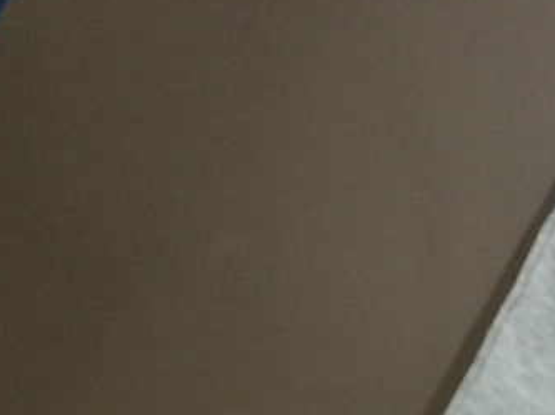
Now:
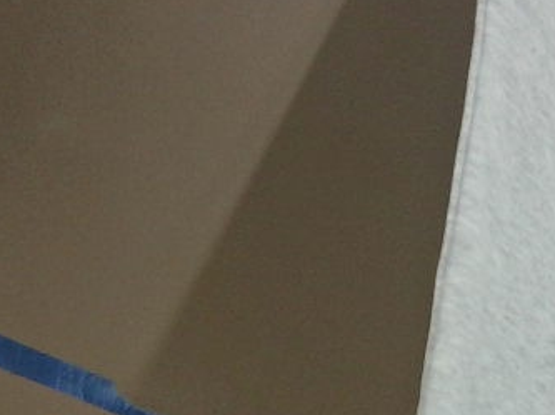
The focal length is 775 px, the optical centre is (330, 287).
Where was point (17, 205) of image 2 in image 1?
[168, 381]
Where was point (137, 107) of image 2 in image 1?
[349, 214]
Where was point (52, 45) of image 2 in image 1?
[219, 126]
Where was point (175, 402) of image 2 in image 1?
out of view
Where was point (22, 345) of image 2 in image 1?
out of view
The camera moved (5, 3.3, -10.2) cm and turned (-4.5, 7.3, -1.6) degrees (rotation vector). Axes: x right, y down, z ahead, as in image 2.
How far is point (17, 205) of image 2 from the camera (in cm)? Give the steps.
Match in image 1: (168, 381)
Lens distortion: small
Without the rotation = (168, 381) rotated by (4.5, -7.3, 1.6) degrees = (61, 316)
Disparity in y = 316 - 205 = 111 px
Pixels from centre = 316 - 287 = 29 px
Depth = (focal length × move down - pixels from centre × move ahead) / disparity = (775 × 3.3 - 29 × (-10.2)) / 111 = (2557.5 - (-295.8)) / 111 = 2853.3 / 111 = 25.7 cm
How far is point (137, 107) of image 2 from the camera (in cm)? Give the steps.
Match in image 1: (349, 214)
Lens distortion: small
Without the rotation = (349, 214) rotated by (4.5, -7.3, 1.6) degrees = (253, 151)
Disparity in x = 253 - 137 = 116 px
Pixels from centre = 253 - 330 = -77 px
Depth = (focal length × move right - pixels from centre × move ahead) / disparity = (775 × 5 - (-77) × (-10.2)) / 116 = (3875 - 785.4) / 116 = 3089.6 / 116 = 26.6 cm
